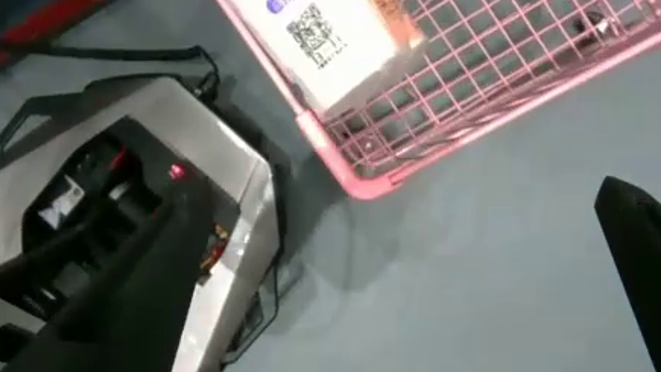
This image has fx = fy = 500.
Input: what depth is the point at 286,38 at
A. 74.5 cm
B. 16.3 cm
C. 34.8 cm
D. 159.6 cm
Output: C
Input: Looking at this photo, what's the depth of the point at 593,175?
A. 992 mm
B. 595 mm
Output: A
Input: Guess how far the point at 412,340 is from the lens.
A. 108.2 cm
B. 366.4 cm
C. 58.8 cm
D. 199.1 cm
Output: A
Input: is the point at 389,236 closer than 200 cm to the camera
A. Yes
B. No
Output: A
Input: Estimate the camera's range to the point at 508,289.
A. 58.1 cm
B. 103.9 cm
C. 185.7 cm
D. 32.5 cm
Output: B
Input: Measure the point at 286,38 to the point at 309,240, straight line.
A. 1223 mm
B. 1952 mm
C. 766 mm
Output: C
